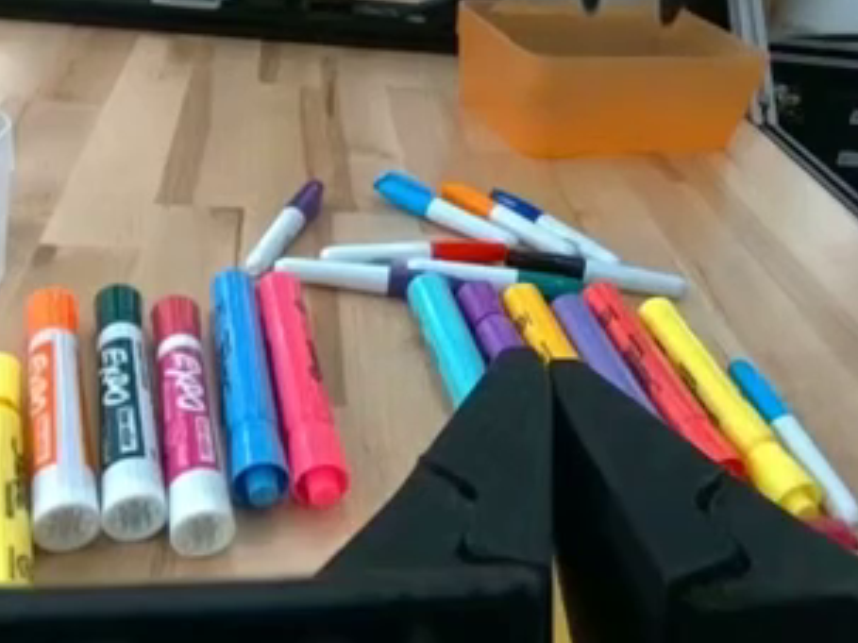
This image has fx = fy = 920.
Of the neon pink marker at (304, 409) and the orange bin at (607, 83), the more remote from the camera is the orange bin.
